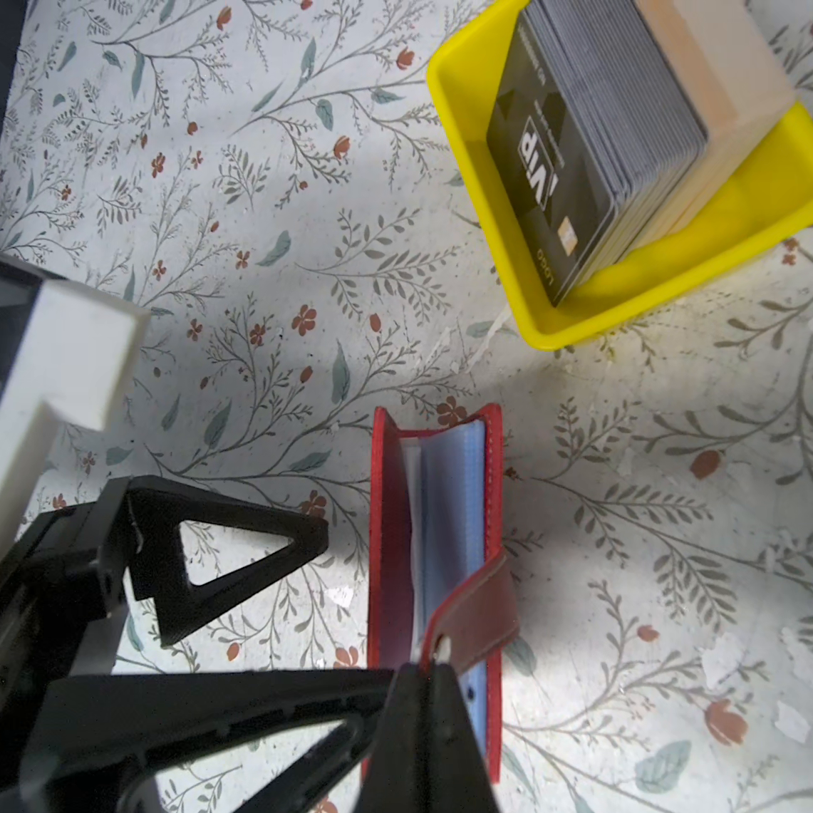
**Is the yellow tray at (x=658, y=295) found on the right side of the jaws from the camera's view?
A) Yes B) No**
A

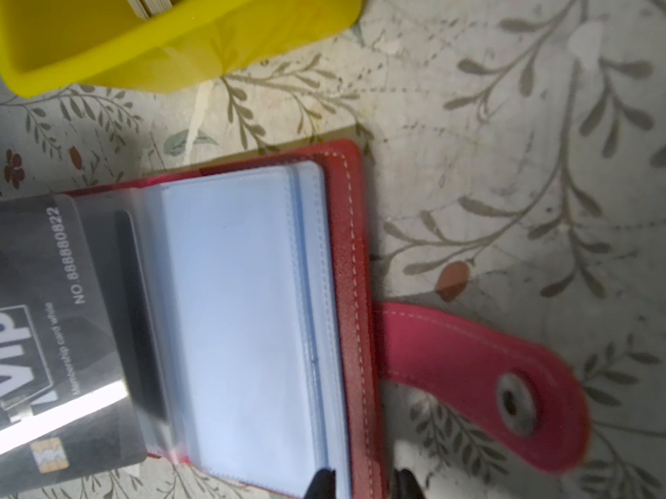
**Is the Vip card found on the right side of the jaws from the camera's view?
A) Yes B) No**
B

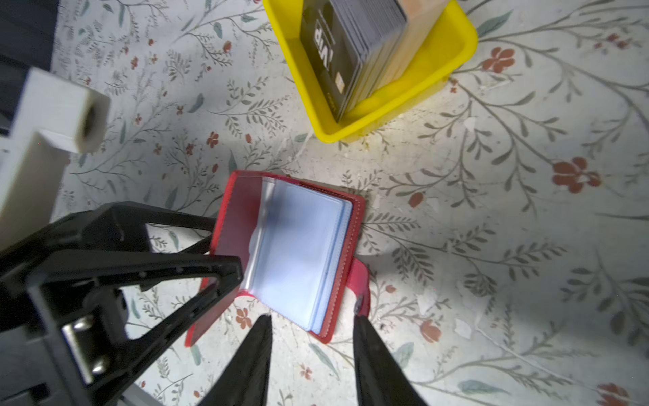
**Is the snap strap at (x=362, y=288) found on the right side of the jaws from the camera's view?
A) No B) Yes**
B

